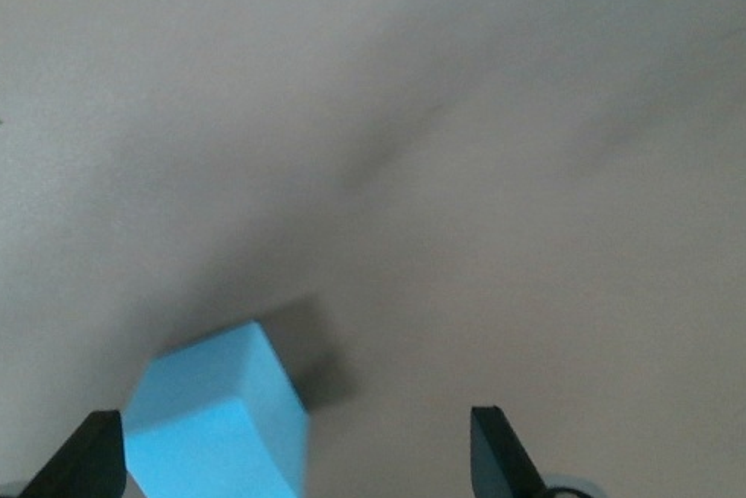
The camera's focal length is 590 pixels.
Looking at this frame, how far are the fingertips from the blue block?
A) 109 mm
B) 63 mm
B) 63 mm
